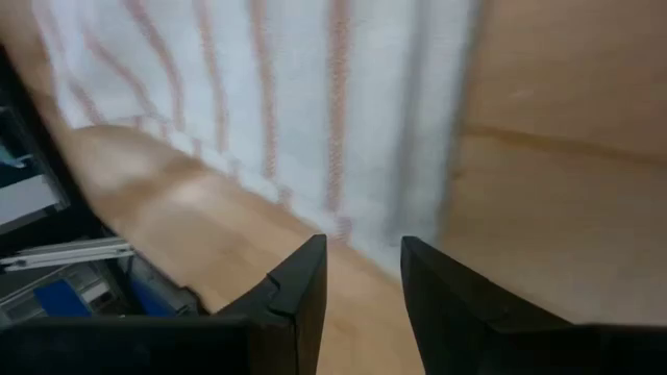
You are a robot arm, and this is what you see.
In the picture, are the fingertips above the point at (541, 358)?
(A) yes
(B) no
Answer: (A)
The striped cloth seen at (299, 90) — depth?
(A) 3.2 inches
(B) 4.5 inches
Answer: (B)
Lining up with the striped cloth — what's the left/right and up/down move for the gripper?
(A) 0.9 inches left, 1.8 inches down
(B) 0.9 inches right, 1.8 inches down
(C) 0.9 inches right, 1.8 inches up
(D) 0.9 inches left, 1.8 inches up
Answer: (D)
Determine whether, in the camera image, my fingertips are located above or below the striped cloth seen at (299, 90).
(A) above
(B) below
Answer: (B)
